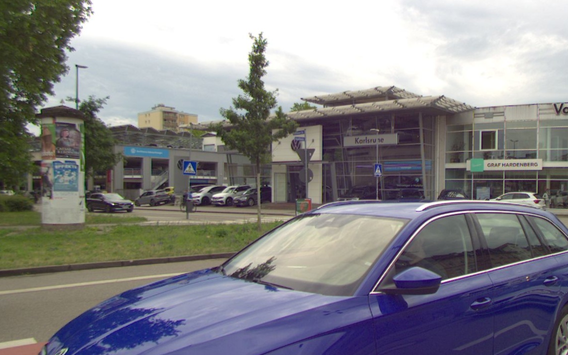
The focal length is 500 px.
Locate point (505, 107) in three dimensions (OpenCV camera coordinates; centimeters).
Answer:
(1551, -470, 3355)

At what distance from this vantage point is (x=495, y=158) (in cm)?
3373

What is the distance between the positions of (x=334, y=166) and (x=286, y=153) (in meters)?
4.36

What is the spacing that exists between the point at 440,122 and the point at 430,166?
3289mm

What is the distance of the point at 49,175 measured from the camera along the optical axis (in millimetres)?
17804

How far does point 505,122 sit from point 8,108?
3063cm

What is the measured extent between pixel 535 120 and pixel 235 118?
82.3 ft

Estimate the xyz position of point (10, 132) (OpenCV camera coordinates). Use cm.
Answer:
(-1302, -207, 2524)

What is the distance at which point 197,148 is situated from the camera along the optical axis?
7979 centimetres

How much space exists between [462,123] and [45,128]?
28822 mm

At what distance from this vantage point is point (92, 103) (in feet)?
82.9

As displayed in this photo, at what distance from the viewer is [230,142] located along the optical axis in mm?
16967

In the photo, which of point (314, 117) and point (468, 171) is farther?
point (314, 117)

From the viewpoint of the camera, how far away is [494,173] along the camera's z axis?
124 feet

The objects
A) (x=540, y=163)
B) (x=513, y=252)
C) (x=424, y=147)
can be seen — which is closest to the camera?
(x=513, y=252)

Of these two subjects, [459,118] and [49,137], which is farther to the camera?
[459,118]

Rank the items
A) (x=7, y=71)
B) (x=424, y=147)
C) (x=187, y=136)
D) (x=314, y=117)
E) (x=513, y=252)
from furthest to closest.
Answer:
(x=187, y=136) > (x=314, y=117) > (x=424, y=147) > (x=7, y=71) > (x=513, y=252)

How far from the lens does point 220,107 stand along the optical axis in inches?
708

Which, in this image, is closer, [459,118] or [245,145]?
[245,145]

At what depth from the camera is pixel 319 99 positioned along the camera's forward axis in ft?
164

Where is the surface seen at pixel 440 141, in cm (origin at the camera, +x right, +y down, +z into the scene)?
(1179, -261, 3656)

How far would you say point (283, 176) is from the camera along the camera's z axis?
42.4 m

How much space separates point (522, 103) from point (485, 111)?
250 cm
